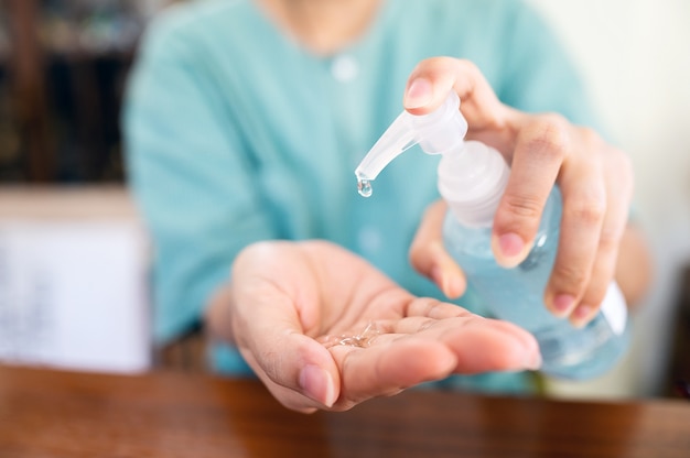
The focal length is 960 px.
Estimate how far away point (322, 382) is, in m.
0.361
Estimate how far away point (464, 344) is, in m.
0.351
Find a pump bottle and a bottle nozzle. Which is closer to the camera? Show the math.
Pump bottle: pixel (474, 250), depth: about 46.0 cm
Bottle nozzle: pixel (411, 134), depth: about 41.1 cm
Comparison: 41.1 < 46.0
Closer: bottle nozzle
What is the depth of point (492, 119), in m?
0.455
